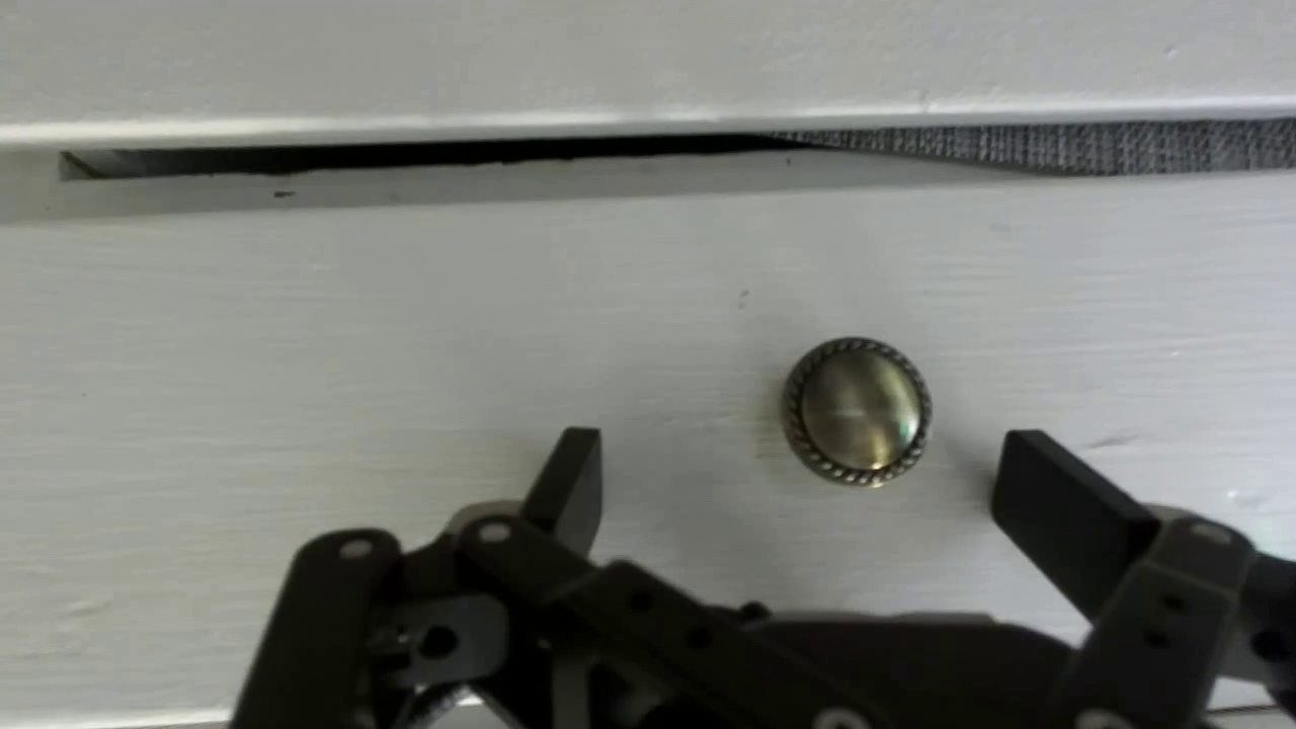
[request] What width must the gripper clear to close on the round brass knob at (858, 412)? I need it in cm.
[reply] 3.1 cm
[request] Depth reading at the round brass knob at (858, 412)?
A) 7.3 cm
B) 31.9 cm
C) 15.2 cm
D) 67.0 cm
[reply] C
